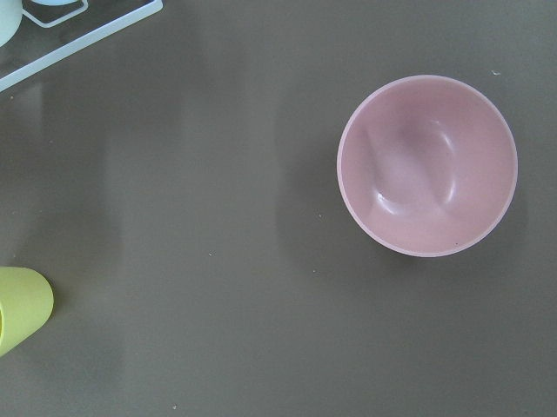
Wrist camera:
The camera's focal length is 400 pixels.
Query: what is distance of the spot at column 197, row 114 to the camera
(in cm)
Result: 35.2 cm
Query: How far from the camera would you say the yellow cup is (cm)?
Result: 29.6 cm
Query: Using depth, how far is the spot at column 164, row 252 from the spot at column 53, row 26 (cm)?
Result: 21.9 cm
